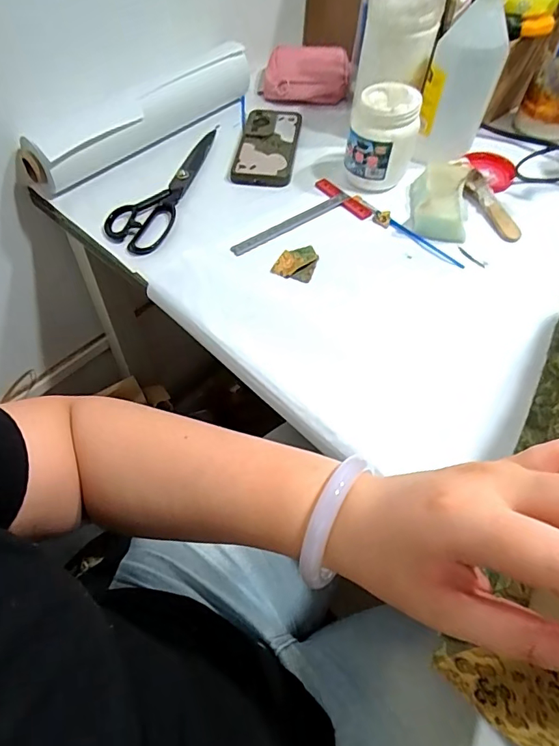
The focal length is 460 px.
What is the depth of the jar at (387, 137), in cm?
55.7
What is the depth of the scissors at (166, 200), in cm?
60.7
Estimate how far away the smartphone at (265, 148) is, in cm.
64.0
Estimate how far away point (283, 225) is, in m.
0.557
